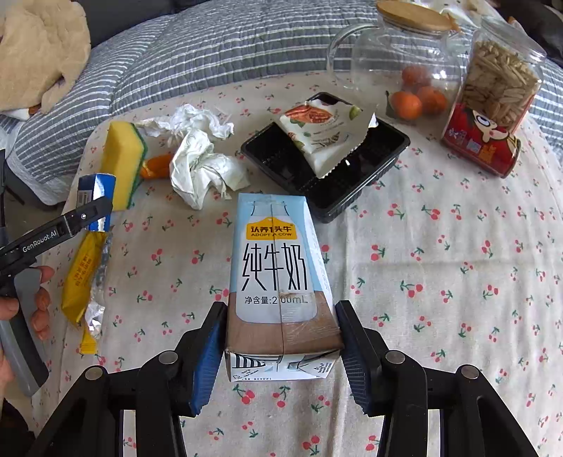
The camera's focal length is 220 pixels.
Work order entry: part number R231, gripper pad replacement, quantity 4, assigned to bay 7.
Could you estimate how far the pale blue milk carton at (278, 281) is from the camera (m)? A rough figure will do. Answer in a sentence. -> The pale blue milk carton at (278, 281) is at a depth of 0.11 m.
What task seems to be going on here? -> The gripper seems to be picking up or putting down a milk carton.
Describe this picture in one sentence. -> A gripper with black and blue fingers is around a milk carton on a table with a cherry-patterned cloth, with wrappers, a black tray, crumpled tissue and glass containers nearby.
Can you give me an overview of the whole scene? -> A table covered with a white cloth printed with small red cherries holds a milk carton between two gripper fingers, along with a yellow sponge, crumpled white tissue, wrappers and a black tray. Toward the back right are a glass pitcher with orange fruit inside and a clear jar of snacks beside a red packet. Behind the table is a seat with a blue and white striped cover, and a hand holding a black device is at the left edge.
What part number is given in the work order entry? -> The part number is R231.
Tell me the distance from the camera to the yellow sponge at (123, 162). (Unit: m) A rough figure will do. Answer in a sentence. -> Measured from the camera, the yellow sponge at (123, 162) is 0.21 m away.
